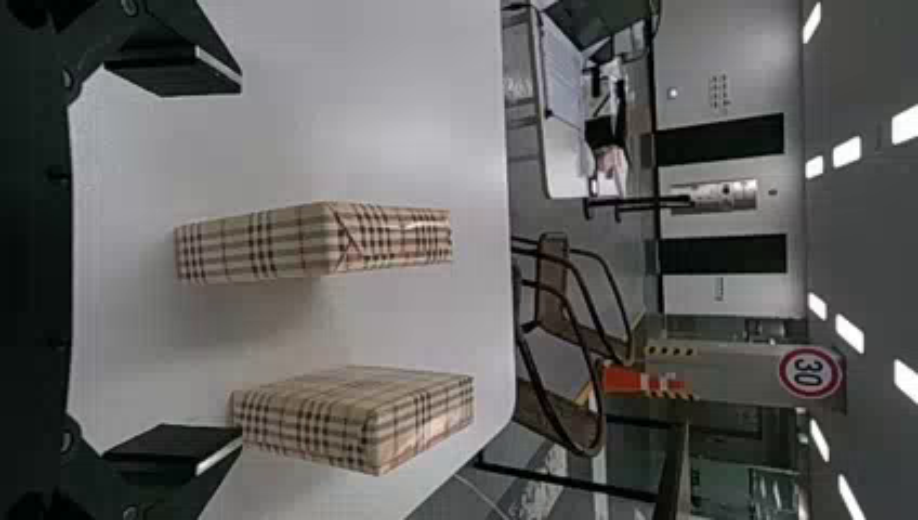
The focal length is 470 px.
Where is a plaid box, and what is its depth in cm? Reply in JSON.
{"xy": [315, 245], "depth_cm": 19.2}
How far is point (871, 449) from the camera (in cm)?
516.6
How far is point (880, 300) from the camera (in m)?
4.965
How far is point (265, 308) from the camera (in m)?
0.282
